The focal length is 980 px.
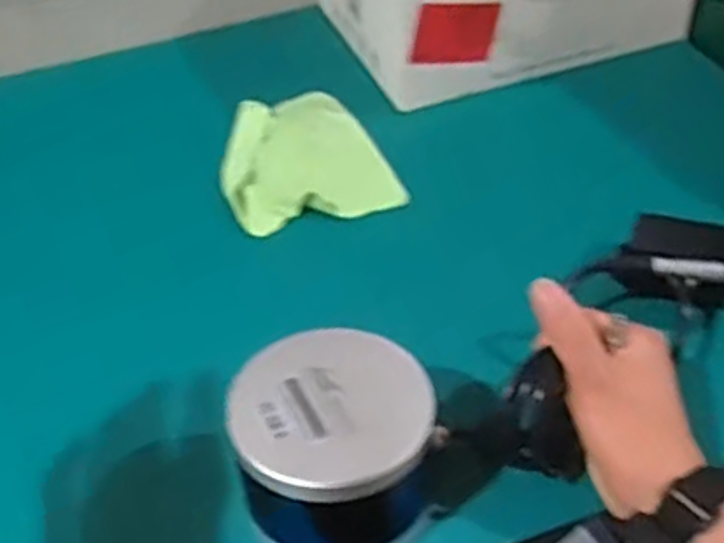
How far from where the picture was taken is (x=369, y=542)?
486 mm

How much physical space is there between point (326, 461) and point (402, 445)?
0.119 feet

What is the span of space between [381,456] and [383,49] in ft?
1.469

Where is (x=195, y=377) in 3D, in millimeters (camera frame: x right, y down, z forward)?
(-103, 66, 596)

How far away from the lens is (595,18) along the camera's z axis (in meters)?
0.815

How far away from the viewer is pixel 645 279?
585 mm

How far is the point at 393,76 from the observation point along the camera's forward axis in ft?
2.640

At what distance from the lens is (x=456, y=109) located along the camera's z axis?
0.790 metres

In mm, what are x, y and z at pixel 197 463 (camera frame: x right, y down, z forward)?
(-97, 113, 563)

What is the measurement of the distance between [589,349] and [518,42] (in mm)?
388

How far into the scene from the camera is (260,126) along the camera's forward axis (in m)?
0.787

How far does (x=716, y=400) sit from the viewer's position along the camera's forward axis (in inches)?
30.36

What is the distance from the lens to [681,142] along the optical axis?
0.726 meters

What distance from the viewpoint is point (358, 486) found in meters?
0.445

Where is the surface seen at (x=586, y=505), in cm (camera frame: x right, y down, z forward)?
(11.8, 12.3, 50.6)

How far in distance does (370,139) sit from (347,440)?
14.43 inches
